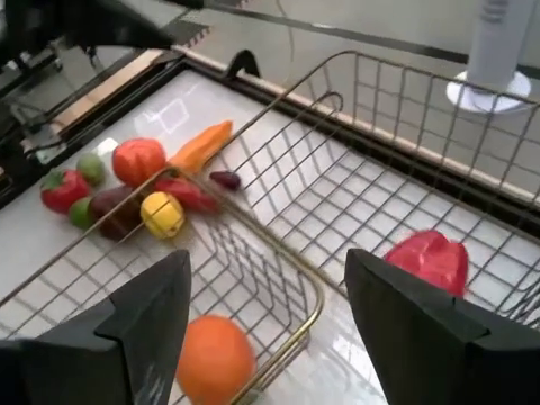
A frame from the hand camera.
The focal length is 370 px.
Operator: What's the distance from the claw tips to the carrot? Round it. Reply in plain English.
Robot: roughly 44 cm
